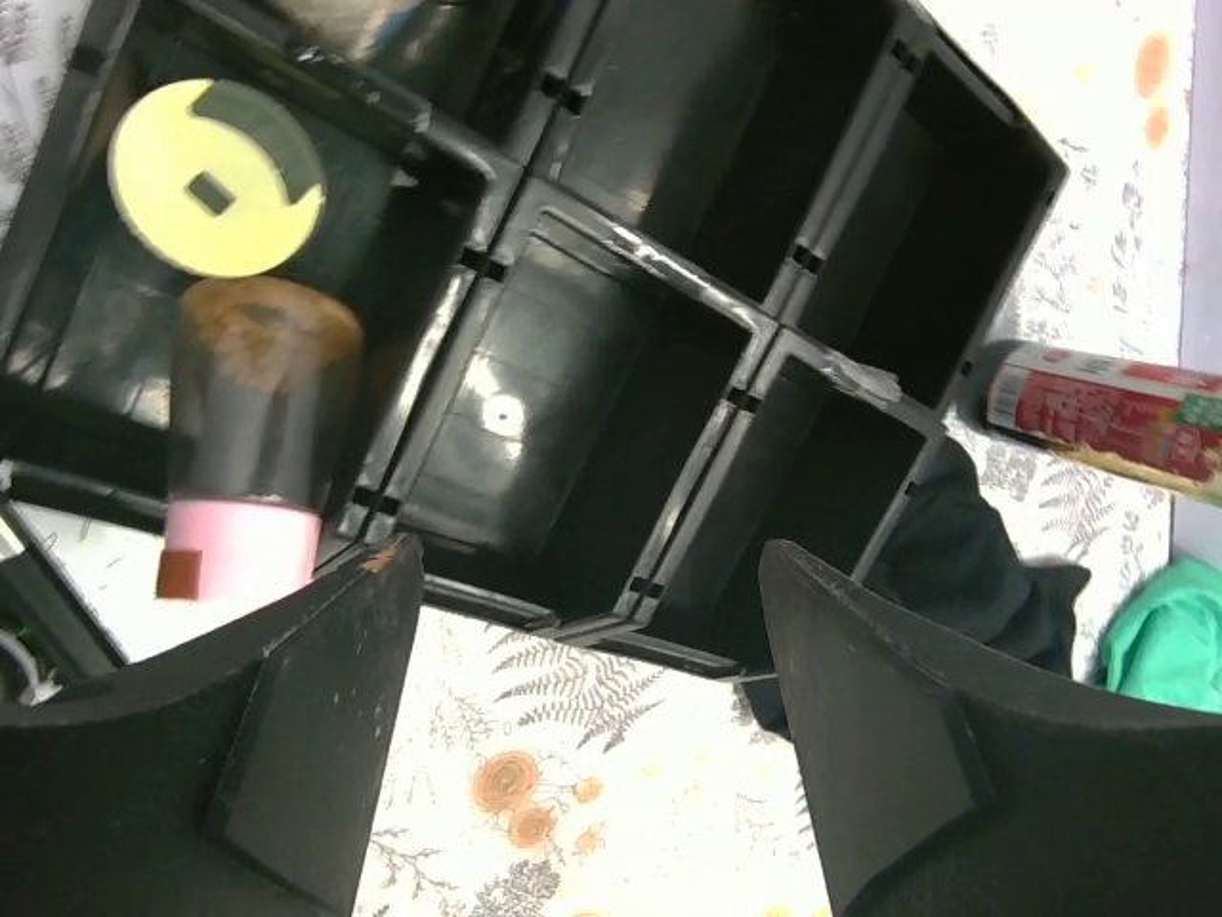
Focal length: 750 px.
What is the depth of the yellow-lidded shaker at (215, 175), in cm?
17.7
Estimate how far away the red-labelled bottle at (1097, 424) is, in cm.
40.5
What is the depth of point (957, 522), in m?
0.47
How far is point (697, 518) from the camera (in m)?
0.32
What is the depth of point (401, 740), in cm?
38.3
